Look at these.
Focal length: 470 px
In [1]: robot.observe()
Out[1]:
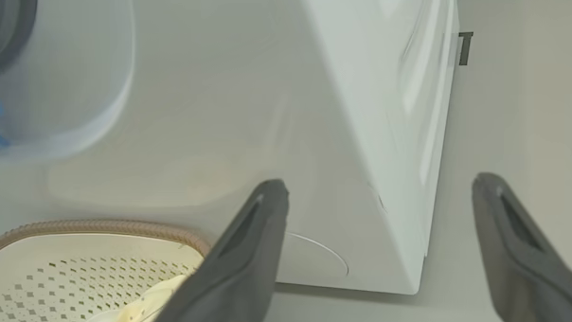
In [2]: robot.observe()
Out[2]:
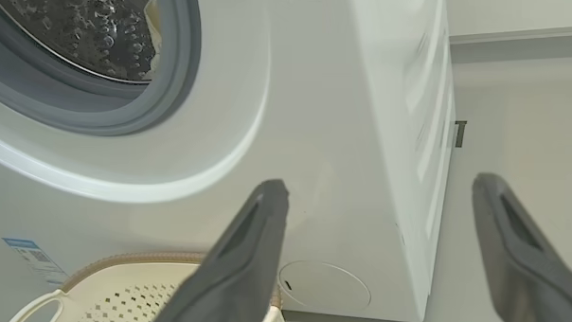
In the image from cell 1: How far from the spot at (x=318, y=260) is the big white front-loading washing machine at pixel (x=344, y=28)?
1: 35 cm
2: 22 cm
2
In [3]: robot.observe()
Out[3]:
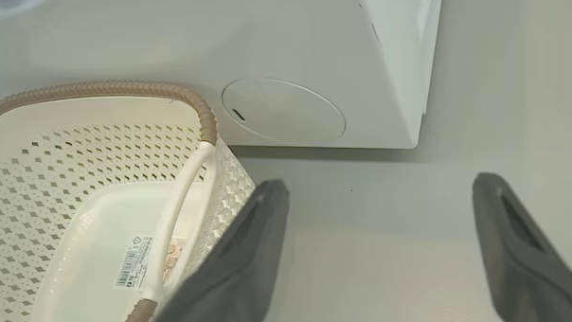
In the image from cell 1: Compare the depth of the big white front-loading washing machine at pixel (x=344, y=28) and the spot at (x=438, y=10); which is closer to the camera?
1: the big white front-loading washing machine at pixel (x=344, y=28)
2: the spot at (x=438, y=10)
1
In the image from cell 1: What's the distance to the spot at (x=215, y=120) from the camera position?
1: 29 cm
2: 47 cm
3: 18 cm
1
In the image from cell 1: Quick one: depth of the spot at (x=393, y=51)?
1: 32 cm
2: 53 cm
1
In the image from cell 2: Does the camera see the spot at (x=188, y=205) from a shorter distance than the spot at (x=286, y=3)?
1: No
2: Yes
1
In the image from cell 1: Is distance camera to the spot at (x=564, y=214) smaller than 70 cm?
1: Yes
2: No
1
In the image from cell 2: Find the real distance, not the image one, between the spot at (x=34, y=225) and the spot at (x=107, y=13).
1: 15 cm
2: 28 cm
2
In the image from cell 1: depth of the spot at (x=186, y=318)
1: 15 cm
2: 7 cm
2
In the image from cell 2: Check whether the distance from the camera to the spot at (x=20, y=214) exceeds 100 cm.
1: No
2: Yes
1
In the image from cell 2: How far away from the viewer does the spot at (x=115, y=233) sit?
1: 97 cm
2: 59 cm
2
